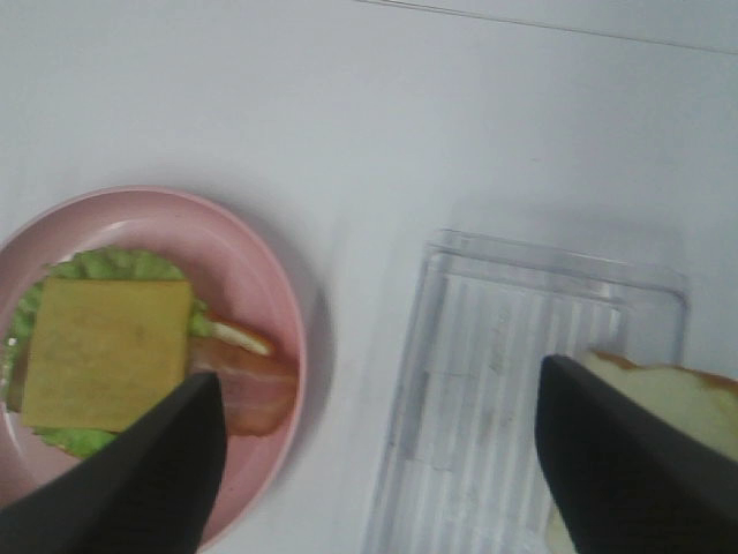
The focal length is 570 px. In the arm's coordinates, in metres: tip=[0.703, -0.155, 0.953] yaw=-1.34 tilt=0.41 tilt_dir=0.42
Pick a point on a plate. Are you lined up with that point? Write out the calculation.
Plate: pixel (228, 264)
Spot straight below the gripper: (390, 323)
Gap right in the image ≈ -0.095 m
Gap up in the image ≈ 0.034 m
Image right, in the arm's axes = (cos(yaw), sin(yaw)) = (cos(-1.34), sin(-1.34)) = (0.229, -0.973)
Image up, in the arm's axes = (-sin(yaw), cos(yaw)) = (0.973, 0.229)
Move = gap right · image right + gap up · image up = -0.095 · (0.229, -0.973) + 0.034 · (0.973, 0.229) = (0.011, 0.100) m
New position = tip + move = (0.703, -0.155) + (0.011, 0.100) = (0.714, -0.055) m
Distance to move = √(0.011² + 0.100²) = 0.101 m
Lined up (within 0.02 m)? 0.101 ≥ 0.02, so no
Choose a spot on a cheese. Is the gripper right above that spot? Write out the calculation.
Cheese: pixel (108, 341)
Spot straight below the gripper: (390, 323)
Gap right in the image ≈ -0.150 m
Gap up in the image ≈ -0.009 m
Image right, in the arm's axes = (cos(yaw), sin(yaw)) = (cos(-1.34), sin(-1.34)) = (0.229, -0.973)
Image up, in the arm's axes = (-sin(yaw), cos(yaw)) = (0.973, 0.229)
Move = gap right · image right + gap up · image up = -0.150 · (0.229, -0.973) + (-0.009) · (0.973, 0.229) = (-0.043, 0.144) m
New position = tip + move = (0.703, -0.155) + (-0.043, 0.144) = (0.660, -0.011) m
Distance to move = √((-0.043)² + 0.144²) = 0.150 m
Lined up (within 0.02 m)? 0.150 ≥ 0.02, so no
